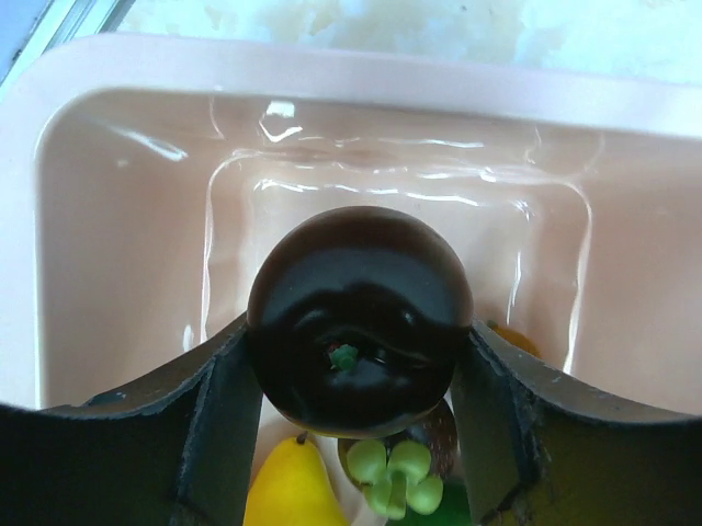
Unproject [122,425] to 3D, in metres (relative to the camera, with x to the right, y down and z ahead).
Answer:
(-0.032, 0.022, 0.057)

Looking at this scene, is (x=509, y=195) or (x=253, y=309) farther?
(x=509, y=195)

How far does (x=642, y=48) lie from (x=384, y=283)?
0.227 metres

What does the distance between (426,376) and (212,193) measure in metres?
0.161

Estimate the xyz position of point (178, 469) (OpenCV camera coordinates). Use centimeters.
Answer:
(-3.1, 3.6, 7.4)

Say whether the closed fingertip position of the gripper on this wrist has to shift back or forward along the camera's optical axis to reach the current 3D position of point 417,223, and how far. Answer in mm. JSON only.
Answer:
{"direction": "back", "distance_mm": 31}

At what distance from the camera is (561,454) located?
6.3cm

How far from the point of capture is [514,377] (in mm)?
86

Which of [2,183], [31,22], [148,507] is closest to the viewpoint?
[148,507]

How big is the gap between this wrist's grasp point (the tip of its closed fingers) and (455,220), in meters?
0.114

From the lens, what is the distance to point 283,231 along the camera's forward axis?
23.9cm

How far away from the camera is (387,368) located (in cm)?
11.2

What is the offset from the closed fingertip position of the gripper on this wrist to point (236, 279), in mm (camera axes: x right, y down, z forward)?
(-69, -10, 92)

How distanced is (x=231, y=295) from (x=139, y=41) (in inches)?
5.68

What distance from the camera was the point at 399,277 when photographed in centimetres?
10.4

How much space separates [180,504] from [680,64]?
0.981 feet

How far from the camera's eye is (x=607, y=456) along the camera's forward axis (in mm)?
52

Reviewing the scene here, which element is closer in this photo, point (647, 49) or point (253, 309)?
point (253, 309)

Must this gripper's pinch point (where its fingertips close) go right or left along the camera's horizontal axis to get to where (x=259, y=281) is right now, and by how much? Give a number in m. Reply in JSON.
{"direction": "left", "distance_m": 0.027}

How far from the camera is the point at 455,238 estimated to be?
0.795ft

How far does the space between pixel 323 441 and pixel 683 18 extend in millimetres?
307

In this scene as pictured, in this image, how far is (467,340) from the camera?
0.383 ft

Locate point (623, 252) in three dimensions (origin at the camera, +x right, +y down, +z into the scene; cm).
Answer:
(14.6, -0.6, 23.2)

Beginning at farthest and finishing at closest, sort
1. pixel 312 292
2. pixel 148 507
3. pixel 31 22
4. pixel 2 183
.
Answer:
pixel 31 22
pixel 2 183
pixel 312 292
pixel 148 507

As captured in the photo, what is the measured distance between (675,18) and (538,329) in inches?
7.20

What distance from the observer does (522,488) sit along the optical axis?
0.256 ft

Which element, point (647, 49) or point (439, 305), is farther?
point (647, 49)
